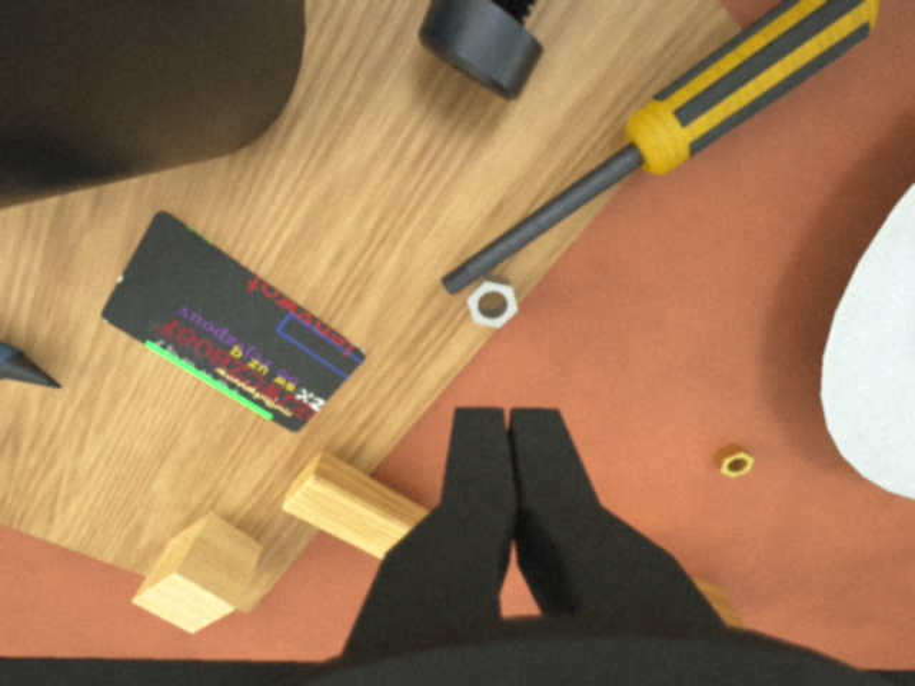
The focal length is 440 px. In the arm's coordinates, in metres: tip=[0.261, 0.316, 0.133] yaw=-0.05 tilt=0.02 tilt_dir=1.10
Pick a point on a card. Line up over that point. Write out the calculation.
Card: pixel (228, 325)
Going straight down, the gripper lands at: (483, 289)
Gap right in the picture ≈ -0.096 m
Gap up in the picture ≈ -0.016 m
Picture right, in the arm's axes = (cos(yaw), sin(yaw)) = (cos(-0.05), sin(-0.05)) = (0.999, -0.050)
Picture up, in the arm's axes = (-sin(yaw), cos(yaw)) = (0.050, 0.999)
Move = gap right × picture right + gap up × picture up = -0.096 × (0.999, -0.050) + (-0.016) × (0.050, 0.999) = (-0.097, -0.011) m
Goal = tip + move = (0.261, 0.316) + (-0.097, -0.011) = (0.164, 0.305) m
Length of the move = √((-0.097)² + (-0.011)²) = 0.098 m
Lined up already (within 0.02 m)? 0.098 ≥ 0.02, so no
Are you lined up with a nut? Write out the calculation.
Nut: pixel (492, 313)
Going straight down, the gripper lands at: (483, 289)
Gap right in the picture ≈ 0.003 m
Gap up in the picture ≈ -0.008 m
Picture right, in the arm's axes = (cos(yaw), sin(yaw)) = (cos(-0.05), sin(-0.05)) = (0.999, -0.050)
Picture up, in the arm's axes = (-sin(yaw), cos(yaw)) = (0.050, 0.999)
Move = gap right × picture right + gap up × picture up = 0.003 × (0.999, -0.050) + (-0.008) × (0.050, 0.999) = (0.003, -0.008) m
Goal = tip + move = (0.261, 0.316) + (0.003, -0.008) = (0.264, 0.308) m
Length of the move = √(0.003² + (-0.008)²) = 0.009 m
Lined up (within 0.02 m)? 0.009 < 0.02, so yes
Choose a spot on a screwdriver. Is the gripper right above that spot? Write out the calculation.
Screwdriver: pixel (699, 109)
Going straight down, the gripper lands at: (483, 289)
Gap right in the picture ≈ 0.053 m
Gap up in the picture ≈ 0.060 m
Picture right, in the arm's axes = (cos(yaw), sin(yaw)) = (cos(-0.05), sin(-0.05)) = (0.999, -0.050)
Picture up, in the arm's axes = (-sin(yaw), cos(yaw)) = (0.050, 0.999)
Move = gap right × picture right + gap up × picture up = 0.053 × (0.999, -0.050) + 0.060 × (0.050, 0.999) = (0.056, 0.057) m
Goal = tip + move = (0.261, 0.316) + (0.056, 0.057) = (0.317, 0.373) m
Length of the move = √(0.056² + 0.057²) = 0.080 m
Lined up (within 0.02 m)? 0.080 ≥ 0.02, so no
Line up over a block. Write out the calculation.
Block: pixel (350, 505)
Going straight down, the gripper lands at: (483, 289)
Gap right in the picture ≈ -0.053 m
Gap up in the picture ≈ -0.095 m
Picture right, in the arm's axes = (cos(yaw), sin(yaw)) = (cos(-0.05), sin(-0.05)) = (0.999, -0.050)
Picture up, in the arm's axes = (-sin(yaw), cos(yaw)) = (0.050, 0.999)
Move = gap right × picture right + gap up × picture up = -0.053 × (0.999, -0.050) + (-0.095) × (0.050, 0.999) = (-0.058, -0.092) m
Goal = tip + move = (0.261, 0.316) + (-0.058, -0.092) = (0.203, 0.224) m
Length of the move = √((-0.058)² + (-0.092)²) = 0.109 m
Lined up already (within 0.02 m)? 0.109 ≥ 0.02, so no
